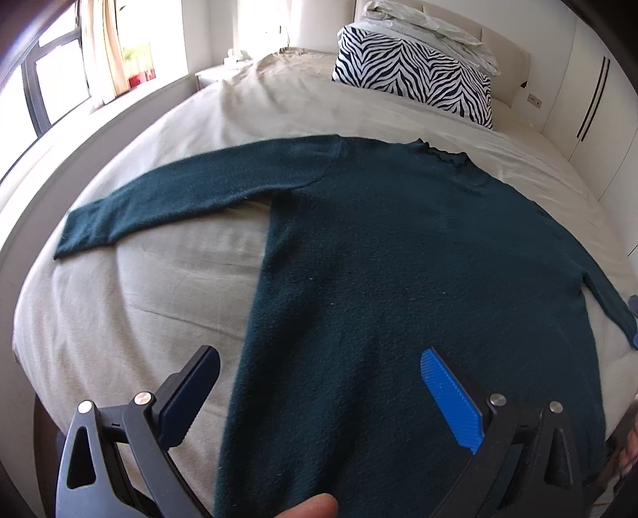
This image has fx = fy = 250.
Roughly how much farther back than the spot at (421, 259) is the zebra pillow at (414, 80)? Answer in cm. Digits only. 33.4
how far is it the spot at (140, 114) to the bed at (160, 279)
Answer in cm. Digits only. 131.4
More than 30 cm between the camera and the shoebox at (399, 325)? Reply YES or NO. No shoebox visible.
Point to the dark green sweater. (398, 279)
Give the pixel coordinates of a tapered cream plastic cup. Not in frame.
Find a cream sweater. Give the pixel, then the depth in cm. Not in this picture.
